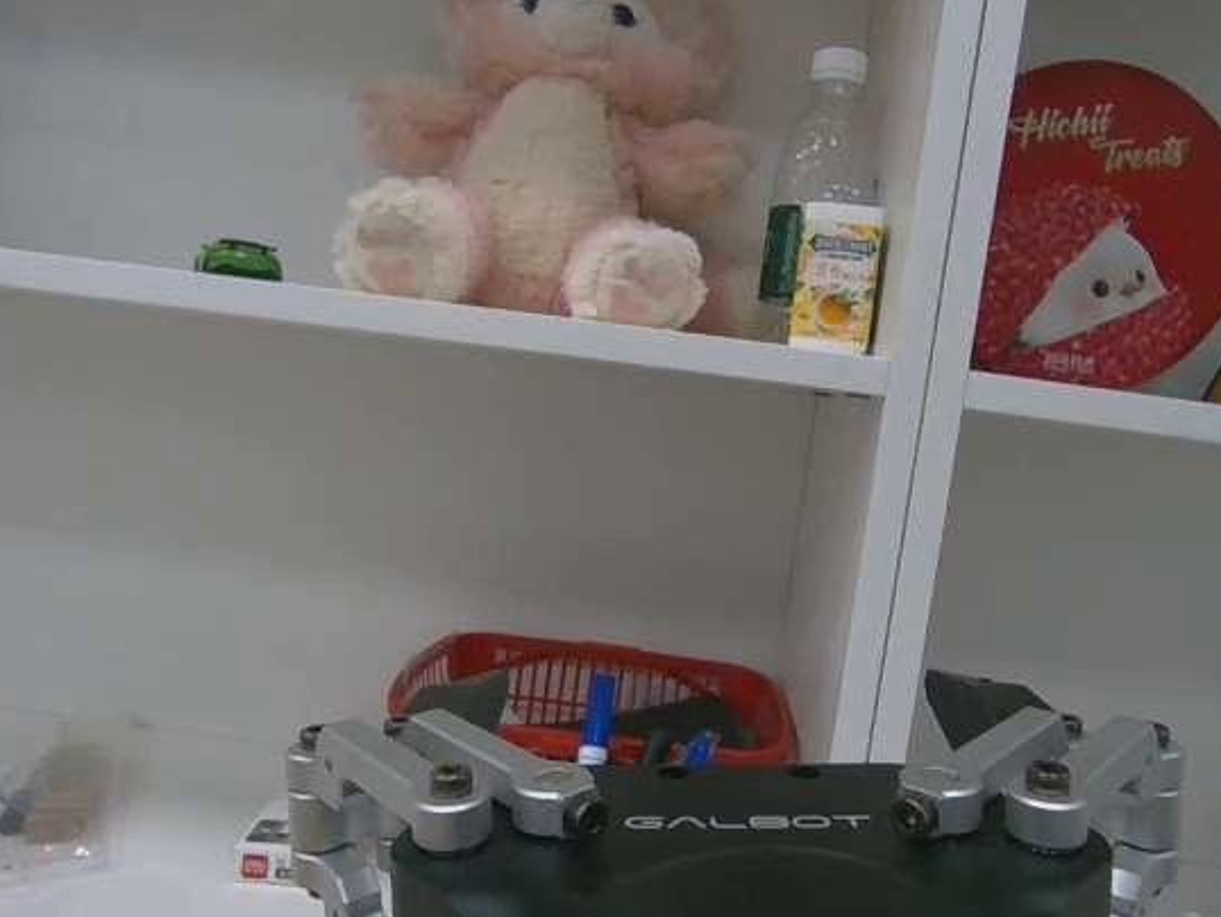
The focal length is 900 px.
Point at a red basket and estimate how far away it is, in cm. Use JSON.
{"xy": [550, 672], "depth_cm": 69.2}
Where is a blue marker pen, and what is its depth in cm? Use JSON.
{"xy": [602, 691], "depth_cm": 50.8}
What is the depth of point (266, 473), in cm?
68.8
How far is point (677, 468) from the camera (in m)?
0.68
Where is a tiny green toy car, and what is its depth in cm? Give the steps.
Pixel: (228, 255)
Edge pixels: (199, 253), (280, 263)
Apparent size = sqrt((280 - 199)^2 + (263 - 253)^2) = 82 px
Real size: about 4.1 cm
Depth = focal length * real size / apparent size = 900 * 4.1 / 82 = 45.0 cm
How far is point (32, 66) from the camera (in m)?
0.66
